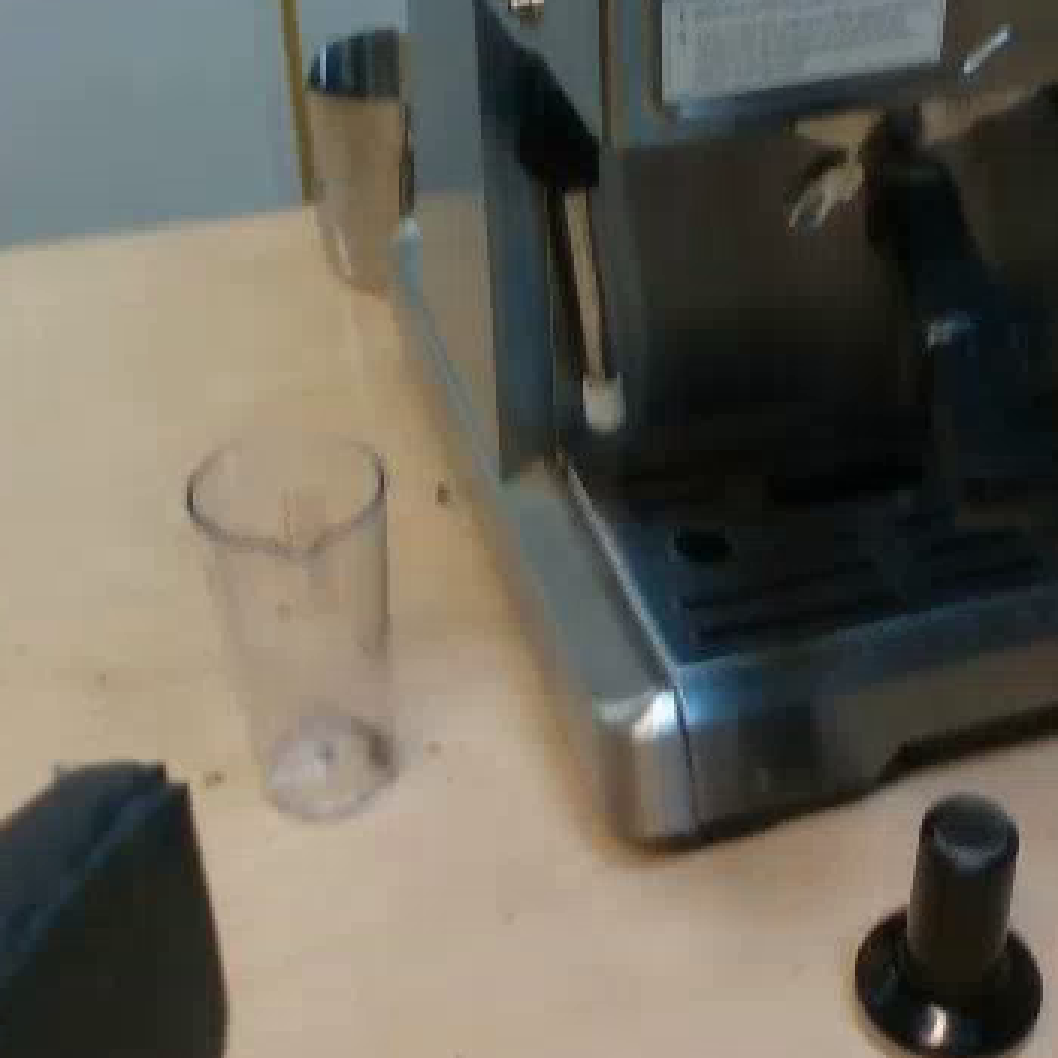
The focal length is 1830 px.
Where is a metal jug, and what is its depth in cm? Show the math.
Location: (358, 149)
Edge pixels: (349, 34), (373, 290)
Size in the image = sqrt((373 - 349)**2 + (290 - 34)**2) = 257 px
Actual size ~ 10.5 cm
Depth = focal length * actual size / size in the image = 1830 * 10.5 / 257 = 74.8 cm
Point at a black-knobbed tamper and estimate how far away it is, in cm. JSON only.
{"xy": [953, 929], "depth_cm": 46.2}
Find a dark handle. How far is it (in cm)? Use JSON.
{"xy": [962, 346], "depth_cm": 40.4}
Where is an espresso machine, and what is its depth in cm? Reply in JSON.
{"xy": [993, 149], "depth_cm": 58.3}
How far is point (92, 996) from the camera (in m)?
0.099
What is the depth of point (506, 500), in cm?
59.0
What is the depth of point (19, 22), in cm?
108.5
